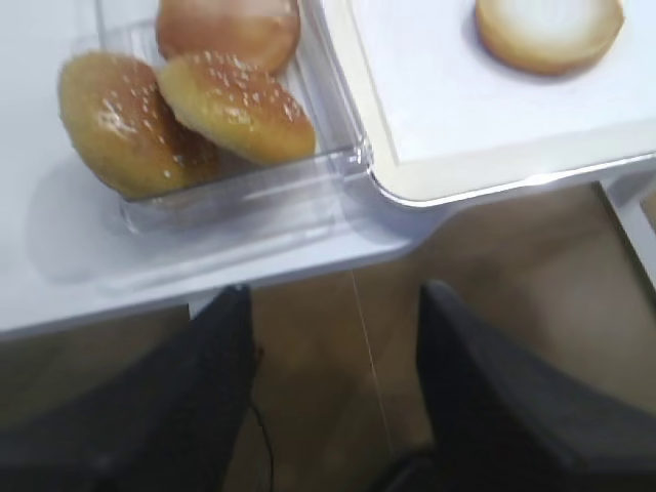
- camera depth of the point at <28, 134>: 33.5 cm.
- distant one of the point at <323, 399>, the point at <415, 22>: The point at <323, 399>.
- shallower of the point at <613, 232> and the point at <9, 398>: The point at <9, 398>.
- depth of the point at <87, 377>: 104.4 cm.
